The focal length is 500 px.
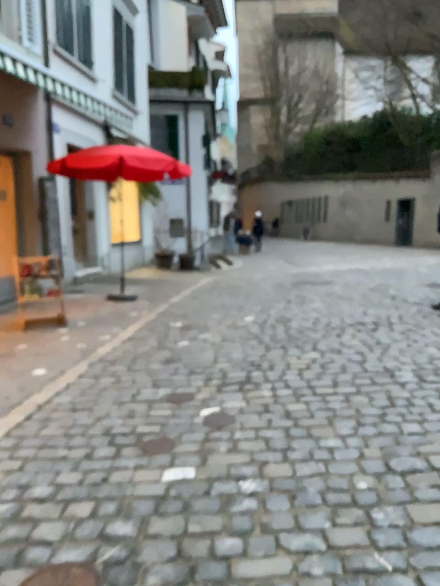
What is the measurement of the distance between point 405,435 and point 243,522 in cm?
114

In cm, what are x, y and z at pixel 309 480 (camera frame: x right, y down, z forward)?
(42, 89, 228)

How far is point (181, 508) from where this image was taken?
2131 millimetres

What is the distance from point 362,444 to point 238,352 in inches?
75.2

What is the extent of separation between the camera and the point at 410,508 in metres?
2.03

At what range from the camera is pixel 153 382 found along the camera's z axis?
147 inches

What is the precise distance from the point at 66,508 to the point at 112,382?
1.60 m

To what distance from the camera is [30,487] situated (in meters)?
2.35

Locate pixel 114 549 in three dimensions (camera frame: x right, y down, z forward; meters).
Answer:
(-0.40, 1.00, 1.89)

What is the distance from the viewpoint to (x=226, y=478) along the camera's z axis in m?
2.35

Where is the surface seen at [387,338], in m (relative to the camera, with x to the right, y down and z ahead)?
(1.55, 0.48, 4.57)

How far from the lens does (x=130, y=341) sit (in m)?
4.84

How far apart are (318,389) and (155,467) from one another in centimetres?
140

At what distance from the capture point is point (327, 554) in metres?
1.80

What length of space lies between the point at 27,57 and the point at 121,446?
12.5ft

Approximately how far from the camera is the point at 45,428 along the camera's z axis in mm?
2996

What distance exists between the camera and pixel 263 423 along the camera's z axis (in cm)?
295
